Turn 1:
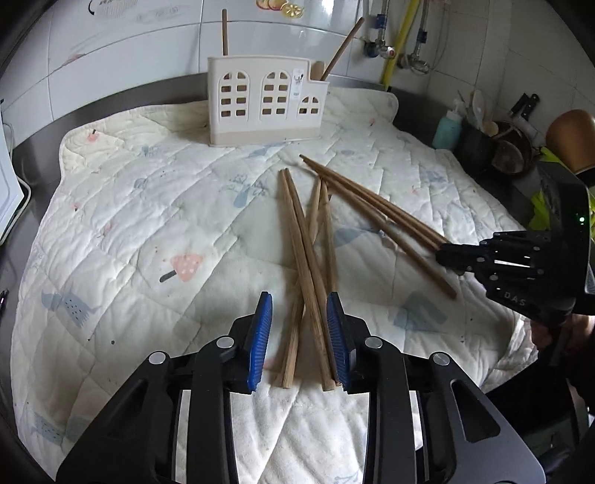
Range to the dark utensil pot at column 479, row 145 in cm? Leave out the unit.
39.8

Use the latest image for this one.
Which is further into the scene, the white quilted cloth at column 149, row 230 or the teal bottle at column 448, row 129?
teal bottle

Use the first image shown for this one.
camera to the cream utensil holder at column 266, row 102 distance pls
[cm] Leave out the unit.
29.2

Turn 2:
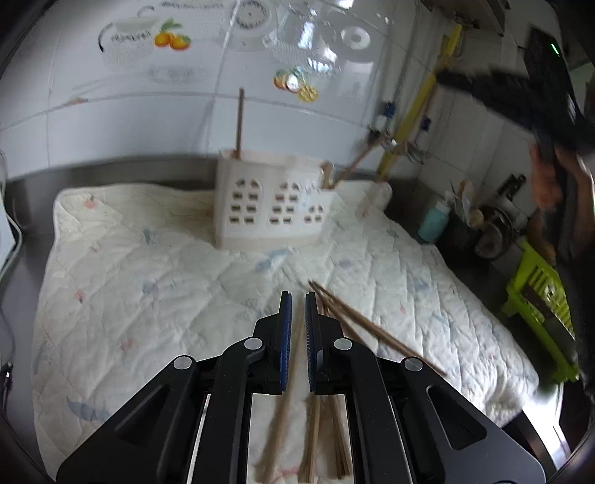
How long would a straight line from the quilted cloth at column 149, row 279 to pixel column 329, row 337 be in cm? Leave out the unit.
26.7

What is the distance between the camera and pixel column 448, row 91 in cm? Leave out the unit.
50.6

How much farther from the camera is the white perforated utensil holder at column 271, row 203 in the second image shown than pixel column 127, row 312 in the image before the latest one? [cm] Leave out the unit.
20.4

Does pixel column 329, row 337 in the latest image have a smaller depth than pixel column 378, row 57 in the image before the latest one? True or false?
True.

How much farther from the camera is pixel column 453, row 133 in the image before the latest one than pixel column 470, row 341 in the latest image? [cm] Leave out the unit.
16.2

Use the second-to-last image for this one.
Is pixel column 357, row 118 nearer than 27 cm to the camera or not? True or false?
False.

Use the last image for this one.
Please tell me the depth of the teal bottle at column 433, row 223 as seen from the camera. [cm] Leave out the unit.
56.7

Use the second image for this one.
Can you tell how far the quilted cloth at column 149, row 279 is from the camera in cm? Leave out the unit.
25.0

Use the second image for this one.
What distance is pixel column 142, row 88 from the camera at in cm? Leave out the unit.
23.8

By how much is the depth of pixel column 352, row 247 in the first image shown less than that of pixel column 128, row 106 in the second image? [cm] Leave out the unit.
4.6

